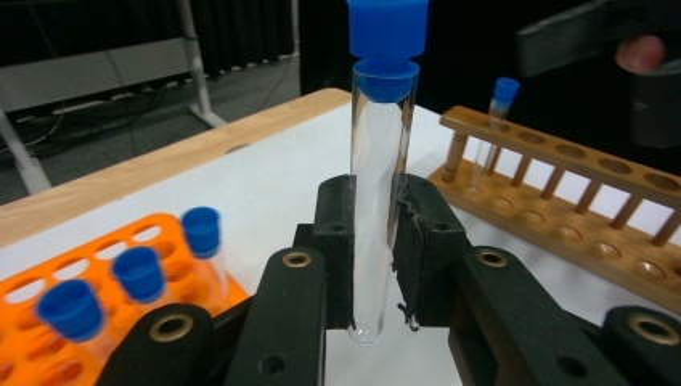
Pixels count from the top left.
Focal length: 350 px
[request] i need the depth for the wooden tube rack at (564, 200)
In inches, please. Number only.
[reply] 13.4
[request] Work out how far the wooden tube rack at (564, 200) is from the spot at pixel (228, 21). In inches, please. Number only.
[reply] 87.9
[request] Which is more close to camera, the spot at pixel (100, 332) or the spot at pixel (514, 195)?
[reply] spot at pixel (100, 332)
[request] Estimate depth: the spot at pixel (195, 291). In inches, please. Number only.
[reply] 8.0
